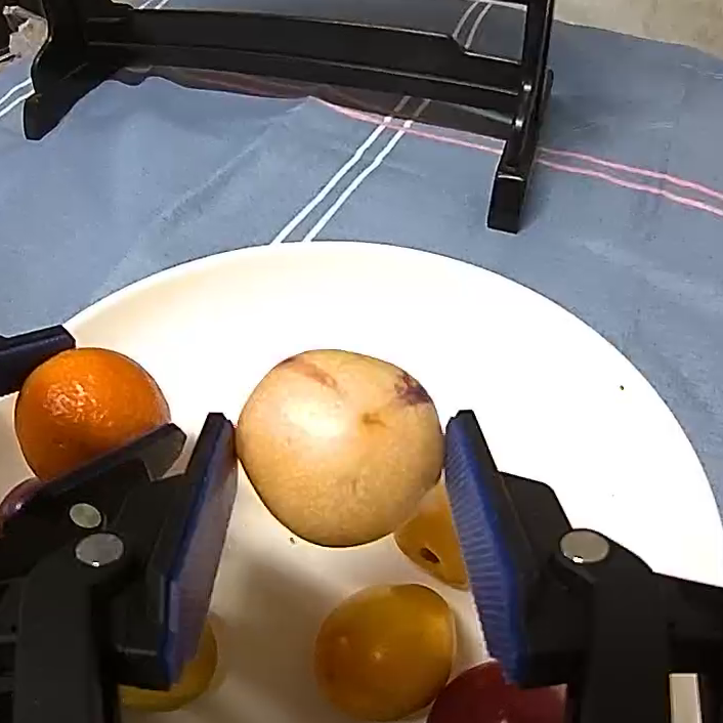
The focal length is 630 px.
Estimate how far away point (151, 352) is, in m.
0.236
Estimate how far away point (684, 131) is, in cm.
35.0
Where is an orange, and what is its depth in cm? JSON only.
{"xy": [88, 402], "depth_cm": 15.6}
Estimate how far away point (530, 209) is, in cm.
31.9
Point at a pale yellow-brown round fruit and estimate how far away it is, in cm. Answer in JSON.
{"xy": [339, 439], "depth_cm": 10.7}
